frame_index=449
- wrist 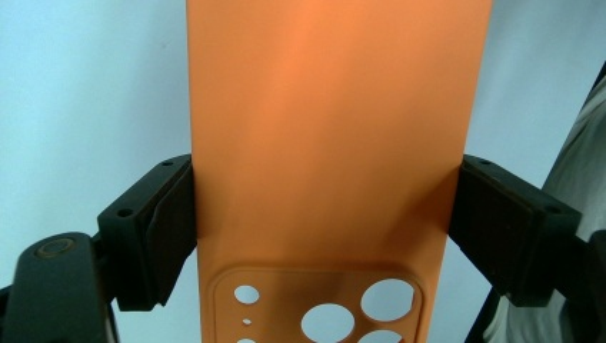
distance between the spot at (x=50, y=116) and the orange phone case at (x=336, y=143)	7 inches.
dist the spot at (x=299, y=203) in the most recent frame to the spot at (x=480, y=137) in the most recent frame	7 inches.
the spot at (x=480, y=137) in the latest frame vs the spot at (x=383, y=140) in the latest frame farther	The spot at (x=480, y=137) in the latest frame.
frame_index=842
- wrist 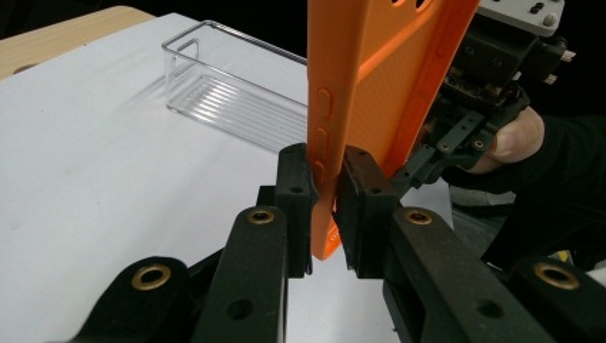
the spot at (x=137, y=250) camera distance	9 inches.
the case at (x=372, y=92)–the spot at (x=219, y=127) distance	11 inches.
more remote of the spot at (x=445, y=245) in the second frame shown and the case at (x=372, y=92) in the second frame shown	The case at (x=372, y=92) in the second frame shown.
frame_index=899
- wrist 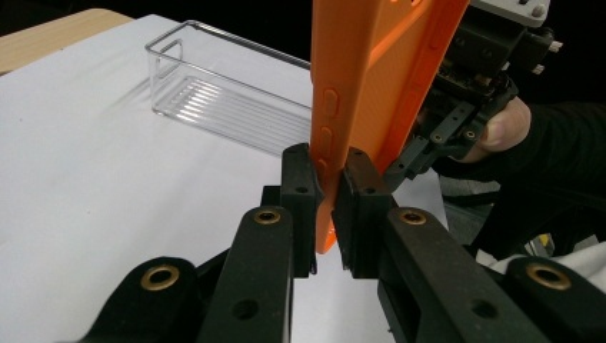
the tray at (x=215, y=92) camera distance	16 inches.
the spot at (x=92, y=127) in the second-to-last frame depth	12 inches.
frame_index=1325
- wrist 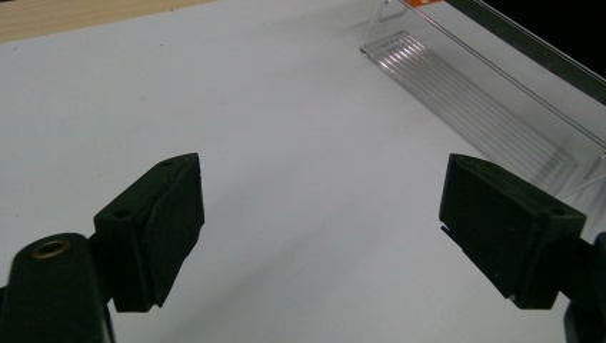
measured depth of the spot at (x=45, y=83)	10 inches.
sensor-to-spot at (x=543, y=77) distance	16 inches.
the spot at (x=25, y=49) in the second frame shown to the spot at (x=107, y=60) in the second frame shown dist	4 inches.
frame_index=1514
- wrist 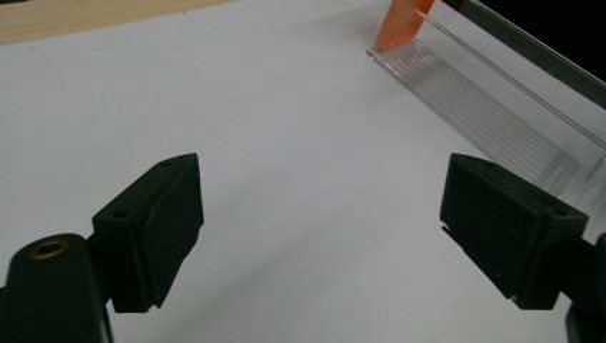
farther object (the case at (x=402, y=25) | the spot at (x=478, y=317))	The case at (x=402, y=25).
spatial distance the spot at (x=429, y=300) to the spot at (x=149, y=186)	8 inches.
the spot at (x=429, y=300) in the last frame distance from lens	9 inches.
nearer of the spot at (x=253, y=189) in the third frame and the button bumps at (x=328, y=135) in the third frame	The button bumps at (x=328, y=135) in the third frame.
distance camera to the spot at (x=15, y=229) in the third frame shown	9 inches.
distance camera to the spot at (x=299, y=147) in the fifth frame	11 inches.
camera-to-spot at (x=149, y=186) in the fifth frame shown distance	3 inches.
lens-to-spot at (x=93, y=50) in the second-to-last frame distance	11 inches.
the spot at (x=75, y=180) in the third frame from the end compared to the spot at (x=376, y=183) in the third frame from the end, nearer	The spot at (x=376, y=183) in the third frame from the end.
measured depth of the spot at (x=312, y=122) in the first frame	3 inches.
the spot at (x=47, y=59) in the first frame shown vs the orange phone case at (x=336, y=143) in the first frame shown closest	The orange phone case at (x=336, y=143) in the first frame shown.
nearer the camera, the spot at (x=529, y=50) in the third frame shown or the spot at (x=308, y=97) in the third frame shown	The spot at (x=529, y=50) in the third frame shown.
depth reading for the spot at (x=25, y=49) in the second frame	15 inches.
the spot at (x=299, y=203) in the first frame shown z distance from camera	3 inches.
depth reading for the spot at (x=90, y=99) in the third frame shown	13 inches.
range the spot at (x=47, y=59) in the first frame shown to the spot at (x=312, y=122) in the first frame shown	7 inches.
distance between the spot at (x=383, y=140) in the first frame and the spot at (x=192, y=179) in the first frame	2 inches.
